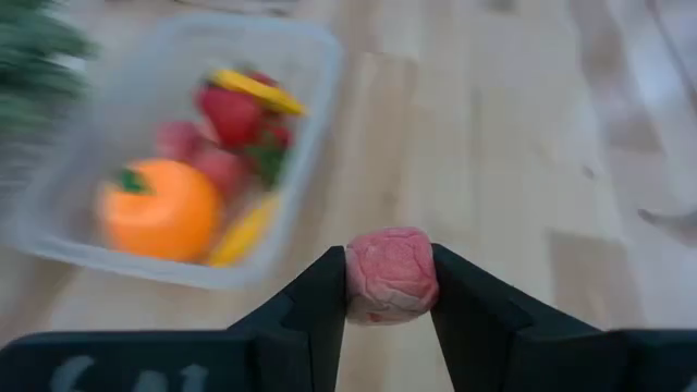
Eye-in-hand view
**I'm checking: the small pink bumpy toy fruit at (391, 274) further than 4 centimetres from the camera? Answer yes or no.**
Yes

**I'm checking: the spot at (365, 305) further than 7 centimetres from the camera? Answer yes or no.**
Yes

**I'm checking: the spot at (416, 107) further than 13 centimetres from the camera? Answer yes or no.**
Yes

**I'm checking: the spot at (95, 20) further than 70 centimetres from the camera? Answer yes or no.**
No

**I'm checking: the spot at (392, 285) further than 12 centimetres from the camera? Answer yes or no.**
No

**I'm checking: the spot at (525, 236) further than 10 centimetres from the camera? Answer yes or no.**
Yes

